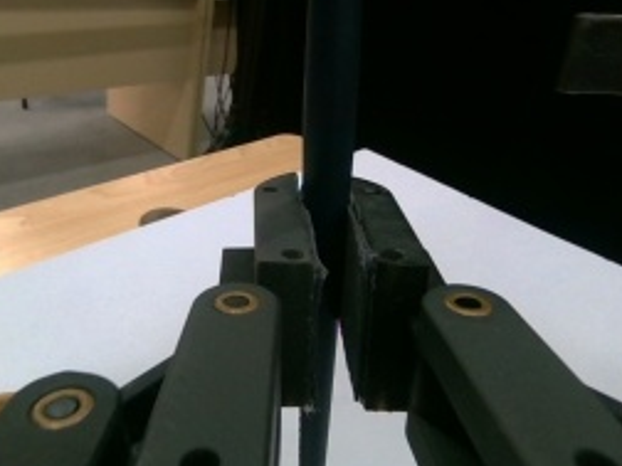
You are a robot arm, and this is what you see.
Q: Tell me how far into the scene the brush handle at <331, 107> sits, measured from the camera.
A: 9.2 cm
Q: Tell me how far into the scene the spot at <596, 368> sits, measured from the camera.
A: 34.6 cm
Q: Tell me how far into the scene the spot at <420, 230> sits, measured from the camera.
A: 44.8 cm
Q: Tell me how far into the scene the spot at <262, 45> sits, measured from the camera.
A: 137.7 cm
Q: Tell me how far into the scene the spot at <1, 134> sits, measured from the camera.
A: 190.9 cm
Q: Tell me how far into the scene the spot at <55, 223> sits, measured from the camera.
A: 39.7 cm
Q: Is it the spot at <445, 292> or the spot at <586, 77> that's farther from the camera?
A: The spot at <586, 77>
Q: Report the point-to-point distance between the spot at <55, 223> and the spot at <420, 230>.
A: 29.0 cm
